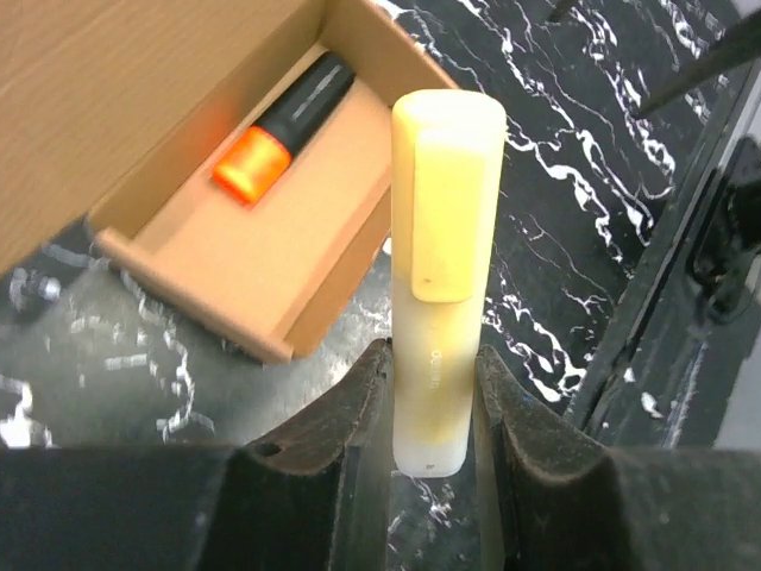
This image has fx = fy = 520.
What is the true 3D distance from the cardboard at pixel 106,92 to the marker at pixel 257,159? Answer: 3.5 inches
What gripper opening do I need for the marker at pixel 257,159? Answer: 1.1 inches
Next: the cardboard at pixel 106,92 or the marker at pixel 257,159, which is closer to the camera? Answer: the cardboard
